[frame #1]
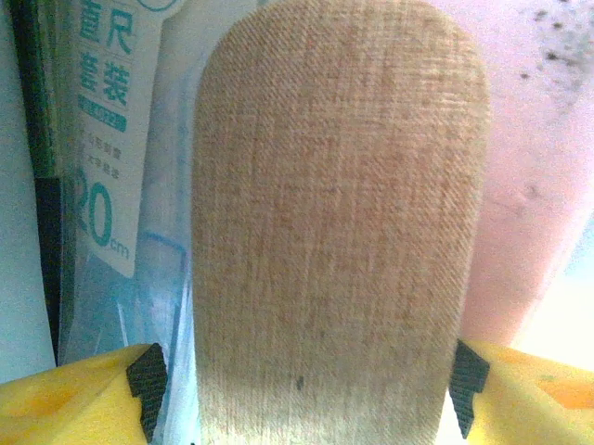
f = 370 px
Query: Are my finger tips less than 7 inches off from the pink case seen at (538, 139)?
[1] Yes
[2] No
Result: 1
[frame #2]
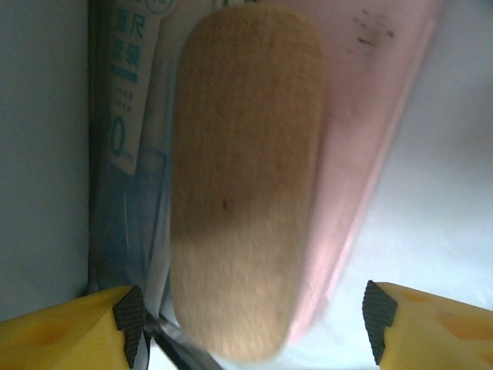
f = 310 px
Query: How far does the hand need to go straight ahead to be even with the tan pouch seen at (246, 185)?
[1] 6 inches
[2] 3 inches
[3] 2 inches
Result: 3
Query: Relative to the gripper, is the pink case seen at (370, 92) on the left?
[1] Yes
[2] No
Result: 2
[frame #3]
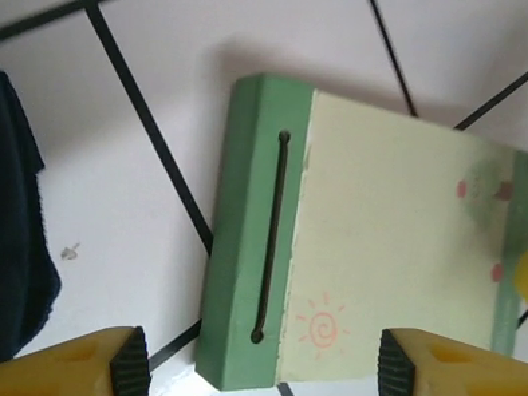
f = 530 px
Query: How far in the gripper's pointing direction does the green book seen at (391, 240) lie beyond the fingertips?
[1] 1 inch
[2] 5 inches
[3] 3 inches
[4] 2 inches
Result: 3
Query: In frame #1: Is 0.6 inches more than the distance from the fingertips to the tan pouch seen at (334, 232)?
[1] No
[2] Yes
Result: 1
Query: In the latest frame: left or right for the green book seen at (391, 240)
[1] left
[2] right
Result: 2
